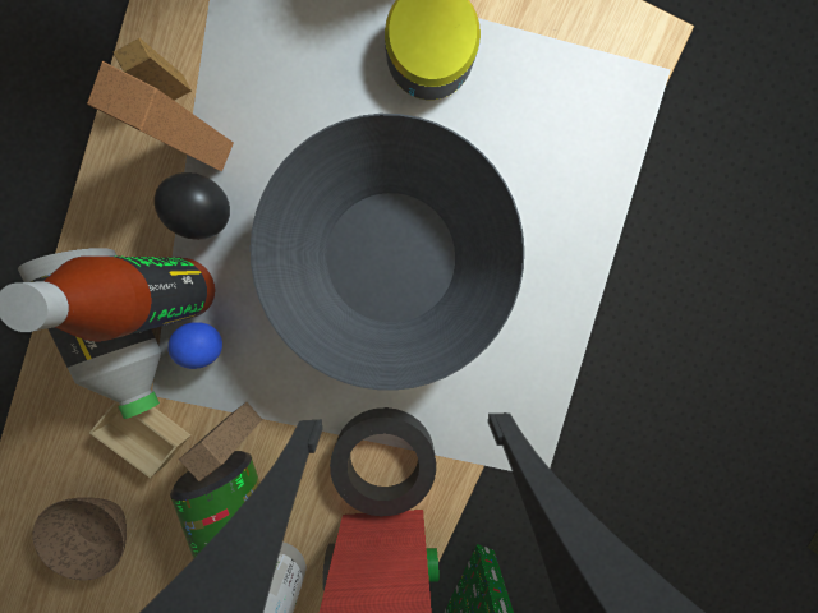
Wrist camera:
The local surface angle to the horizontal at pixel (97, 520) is 0 degrees.
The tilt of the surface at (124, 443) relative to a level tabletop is 88 degrees.
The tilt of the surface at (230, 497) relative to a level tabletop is 47 degrees.
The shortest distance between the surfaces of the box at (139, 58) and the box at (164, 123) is 3 centimetres.
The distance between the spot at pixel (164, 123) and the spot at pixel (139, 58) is 8 centimetres.
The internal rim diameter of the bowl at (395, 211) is 22 centimetres.
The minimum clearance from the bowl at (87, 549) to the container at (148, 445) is 5 centimetres.
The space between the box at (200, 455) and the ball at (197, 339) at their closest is 5 centimetres.
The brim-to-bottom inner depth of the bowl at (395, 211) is 7 centimetres.
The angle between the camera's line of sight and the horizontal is 83 degrees.
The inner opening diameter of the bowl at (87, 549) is 9 centimetres.
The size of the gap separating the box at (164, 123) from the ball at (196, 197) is 1 centimetre.
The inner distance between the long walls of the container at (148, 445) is 4 centimetres.
